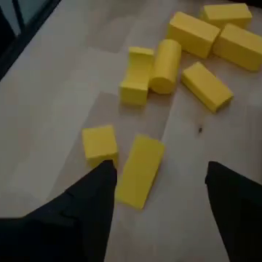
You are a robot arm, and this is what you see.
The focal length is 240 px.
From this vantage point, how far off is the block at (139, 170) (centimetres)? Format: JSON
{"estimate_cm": 22.1}
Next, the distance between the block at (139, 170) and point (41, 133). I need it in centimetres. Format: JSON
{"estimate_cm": 11.2}
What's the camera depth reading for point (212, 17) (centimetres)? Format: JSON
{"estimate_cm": 29.6}
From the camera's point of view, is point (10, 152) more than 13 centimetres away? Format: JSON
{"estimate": true}
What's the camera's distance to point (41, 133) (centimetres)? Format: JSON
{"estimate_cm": 25.3}
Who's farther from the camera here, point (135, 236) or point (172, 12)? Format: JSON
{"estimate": "point (172, 12)"}
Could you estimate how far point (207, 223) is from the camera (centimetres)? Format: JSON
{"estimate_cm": 21.8}
